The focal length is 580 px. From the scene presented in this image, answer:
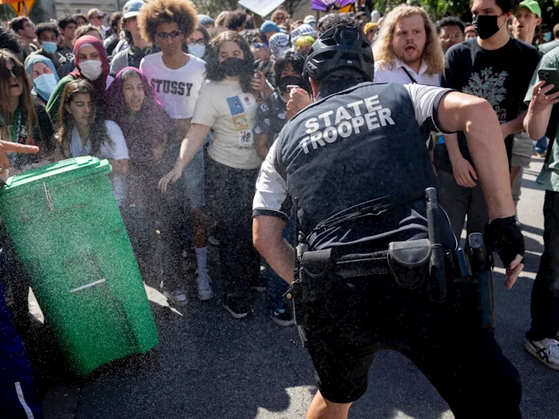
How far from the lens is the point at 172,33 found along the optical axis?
4.66 meters

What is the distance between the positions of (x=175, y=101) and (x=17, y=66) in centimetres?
139

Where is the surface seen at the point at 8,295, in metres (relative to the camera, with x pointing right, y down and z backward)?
(-1.57, 0.50, -3.27)

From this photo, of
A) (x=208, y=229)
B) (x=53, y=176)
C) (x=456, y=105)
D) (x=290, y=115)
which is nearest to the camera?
(x=456, y=105)

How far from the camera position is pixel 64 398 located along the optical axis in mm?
3144

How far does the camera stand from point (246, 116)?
4.18m

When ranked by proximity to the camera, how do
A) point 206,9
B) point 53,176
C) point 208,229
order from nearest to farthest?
1. point 53,176
2. point 208,229
3. point 206,9

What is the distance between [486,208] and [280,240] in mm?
2037

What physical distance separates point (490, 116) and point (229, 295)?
2.55 m

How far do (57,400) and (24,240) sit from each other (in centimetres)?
93

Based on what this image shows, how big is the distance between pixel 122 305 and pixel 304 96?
1.58m

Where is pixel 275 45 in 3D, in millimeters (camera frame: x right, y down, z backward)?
(-56, -2151, -7544)

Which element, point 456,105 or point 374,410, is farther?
point 374,410

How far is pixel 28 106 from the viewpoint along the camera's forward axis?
362 centimetres

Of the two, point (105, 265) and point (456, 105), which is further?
point (105, 265)

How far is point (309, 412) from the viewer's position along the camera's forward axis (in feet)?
7.63

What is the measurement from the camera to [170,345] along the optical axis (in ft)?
12.1

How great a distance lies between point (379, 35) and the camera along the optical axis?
418 centimetres

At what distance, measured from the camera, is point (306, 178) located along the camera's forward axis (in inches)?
79.8

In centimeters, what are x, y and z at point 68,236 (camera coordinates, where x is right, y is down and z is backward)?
(-110, 14, -296)

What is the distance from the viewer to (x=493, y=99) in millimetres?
3754

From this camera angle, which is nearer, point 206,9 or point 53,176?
point 53,176

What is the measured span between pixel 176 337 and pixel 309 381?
100 cm
